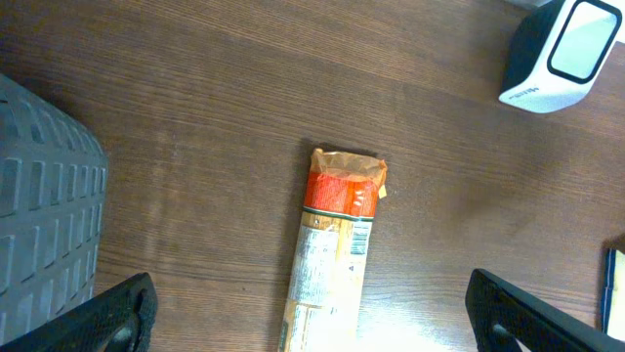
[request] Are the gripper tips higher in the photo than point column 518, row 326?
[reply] yes
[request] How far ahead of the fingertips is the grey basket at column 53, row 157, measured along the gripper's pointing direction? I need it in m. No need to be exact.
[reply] 0.10 metres
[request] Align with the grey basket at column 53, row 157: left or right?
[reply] left
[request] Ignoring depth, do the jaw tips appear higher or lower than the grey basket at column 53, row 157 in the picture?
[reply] lower
